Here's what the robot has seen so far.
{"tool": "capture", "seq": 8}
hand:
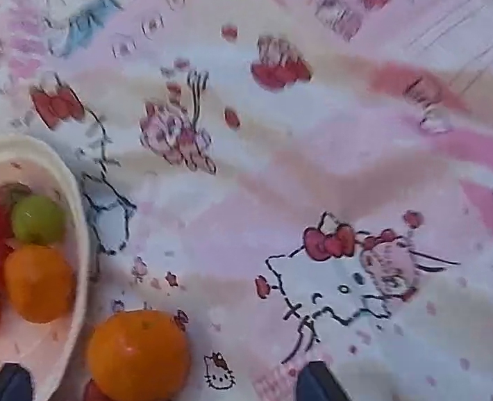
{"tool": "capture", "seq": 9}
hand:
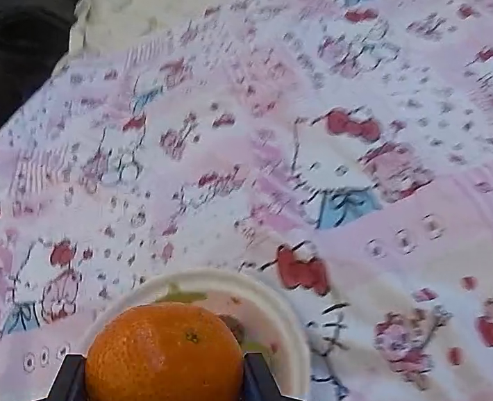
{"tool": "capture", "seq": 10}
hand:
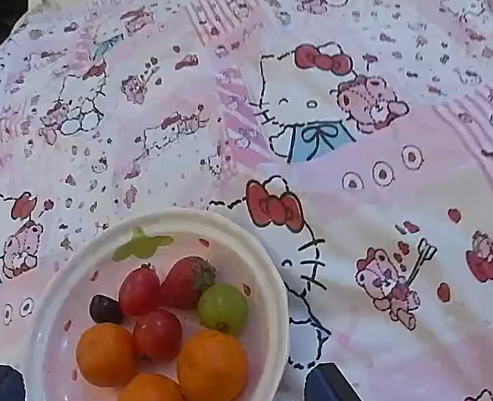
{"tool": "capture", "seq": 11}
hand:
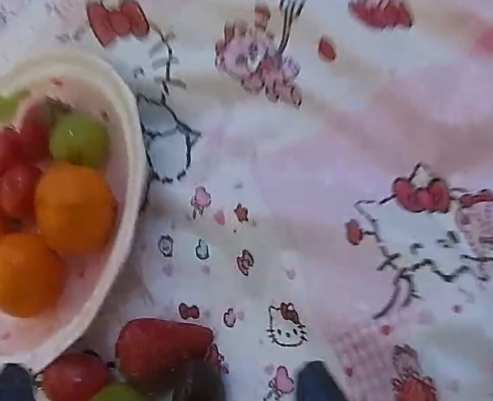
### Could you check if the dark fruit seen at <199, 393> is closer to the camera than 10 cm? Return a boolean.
False

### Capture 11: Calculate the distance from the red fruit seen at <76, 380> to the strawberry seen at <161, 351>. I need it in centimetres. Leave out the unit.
4.7

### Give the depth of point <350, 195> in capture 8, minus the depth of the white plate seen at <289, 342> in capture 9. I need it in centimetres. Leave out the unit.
-9.8

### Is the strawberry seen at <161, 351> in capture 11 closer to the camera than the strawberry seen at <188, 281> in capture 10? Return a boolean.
True

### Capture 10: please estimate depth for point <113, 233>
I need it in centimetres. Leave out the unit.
31.6

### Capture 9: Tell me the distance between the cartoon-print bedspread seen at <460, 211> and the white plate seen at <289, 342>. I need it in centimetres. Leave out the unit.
14.8

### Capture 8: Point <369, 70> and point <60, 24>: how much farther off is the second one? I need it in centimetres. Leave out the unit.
10.7

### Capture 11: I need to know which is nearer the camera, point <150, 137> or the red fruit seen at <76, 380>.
red fruit seen at <76, 380>

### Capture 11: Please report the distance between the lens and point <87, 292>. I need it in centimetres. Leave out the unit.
19.7

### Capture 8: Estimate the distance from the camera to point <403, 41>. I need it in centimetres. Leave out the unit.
15.9

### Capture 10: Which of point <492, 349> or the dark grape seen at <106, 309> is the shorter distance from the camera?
point <492, 349>

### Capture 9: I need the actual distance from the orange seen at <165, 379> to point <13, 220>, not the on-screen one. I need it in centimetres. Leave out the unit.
47.6

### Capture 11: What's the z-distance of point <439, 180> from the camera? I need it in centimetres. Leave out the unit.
15.0

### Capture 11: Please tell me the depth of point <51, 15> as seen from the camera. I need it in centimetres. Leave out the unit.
25.0

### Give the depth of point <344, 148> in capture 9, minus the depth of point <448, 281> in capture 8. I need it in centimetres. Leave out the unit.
22.5

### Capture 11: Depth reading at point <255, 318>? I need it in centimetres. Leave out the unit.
16.1

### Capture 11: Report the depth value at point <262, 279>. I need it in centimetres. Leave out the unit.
16.3

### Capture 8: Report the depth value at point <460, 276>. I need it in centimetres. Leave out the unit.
13.6

